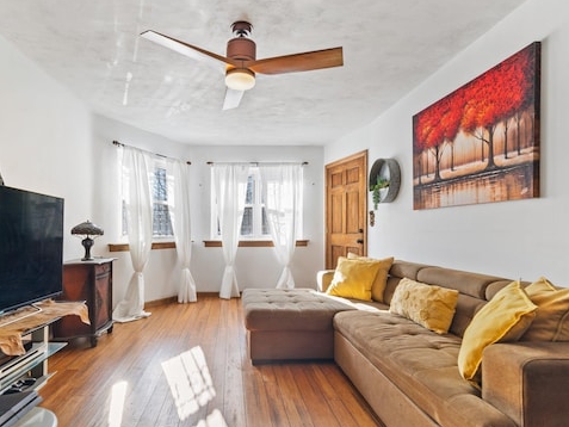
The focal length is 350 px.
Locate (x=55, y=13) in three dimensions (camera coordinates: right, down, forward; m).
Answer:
(-1.44, -1.25, 2.11)

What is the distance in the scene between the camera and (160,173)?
4992 millimetres

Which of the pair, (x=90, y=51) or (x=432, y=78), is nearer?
(x=90, y=51)

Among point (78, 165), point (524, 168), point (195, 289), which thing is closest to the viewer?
point (524, 168)

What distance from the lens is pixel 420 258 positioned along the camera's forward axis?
11.3ft

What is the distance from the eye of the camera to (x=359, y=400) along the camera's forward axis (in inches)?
89.0

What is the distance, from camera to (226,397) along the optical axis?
7.20 ft

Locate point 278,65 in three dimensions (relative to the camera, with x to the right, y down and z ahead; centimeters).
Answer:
(-5, -93, 225)

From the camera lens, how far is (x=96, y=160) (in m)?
3.86

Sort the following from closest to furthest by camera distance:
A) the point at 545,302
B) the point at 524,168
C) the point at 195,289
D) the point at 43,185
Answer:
the point at 545,302 < the point at 524,168 < the point at 43,185 < the point at 195,289

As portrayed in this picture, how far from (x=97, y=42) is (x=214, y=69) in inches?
35.4

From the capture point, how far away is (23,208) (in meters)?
1.88

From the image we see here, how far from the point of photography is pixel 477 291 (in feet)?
7.81

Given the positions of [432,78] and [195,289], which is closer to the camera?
[432,78]

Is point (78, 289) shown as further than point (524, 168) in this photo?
Yes

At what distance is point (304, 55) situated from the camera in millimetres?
2140

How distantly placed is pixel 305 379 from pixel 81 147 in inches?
126

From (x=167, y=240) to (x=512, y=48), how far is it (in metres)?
4.40

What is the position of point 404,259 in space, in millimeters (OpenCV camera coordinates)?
(1207, 476, 3706)

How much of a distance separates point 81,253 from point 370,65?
3.36 metres

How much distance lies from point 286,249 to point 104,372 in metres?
3.41

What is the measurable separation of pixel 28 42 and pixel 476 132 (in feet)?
10.8

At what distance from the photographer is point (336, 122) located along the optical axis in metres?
4.55
